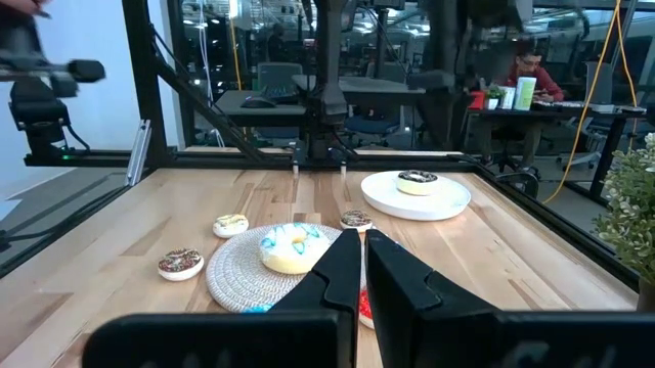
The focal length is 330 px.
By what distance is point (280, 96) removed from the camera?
1.310 metres

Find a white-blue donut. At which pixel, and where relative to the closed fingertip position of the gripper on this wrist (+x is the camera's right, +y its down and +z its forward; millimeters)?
(292,248), offset (-58, 53, 268)

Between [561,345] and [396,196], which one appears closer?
[561,345]

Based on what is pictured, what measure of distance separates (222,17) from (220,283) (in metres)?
4.010

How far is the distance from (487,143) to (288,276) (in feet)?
8.864

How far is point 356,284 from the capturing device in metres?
0.069

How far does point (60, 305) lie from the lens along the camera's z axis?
0.336 m

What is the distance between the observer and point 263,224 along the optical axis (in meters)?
0.513

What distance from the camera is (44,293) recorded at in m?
0.351

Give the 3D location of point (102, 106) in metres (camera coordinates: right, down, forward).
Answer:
(-2.006, -0.684, 2.853)

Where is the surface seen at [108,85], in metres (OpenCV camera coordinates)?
(-1.967, -0.877, 2.873)

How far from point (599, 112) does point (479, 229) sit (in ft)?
8.716

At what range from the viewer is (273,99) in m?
1.264

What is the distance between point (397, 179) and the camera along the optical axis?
62.9cm

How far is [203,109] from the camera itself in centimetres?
73.6

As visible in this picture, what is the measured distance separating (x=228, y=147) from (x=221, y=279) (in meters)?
0.547

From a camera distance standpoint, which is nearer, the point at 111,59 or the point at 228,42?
the point at 111,59

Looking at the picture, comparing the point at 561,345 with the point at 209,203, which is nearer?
the point at 561,345
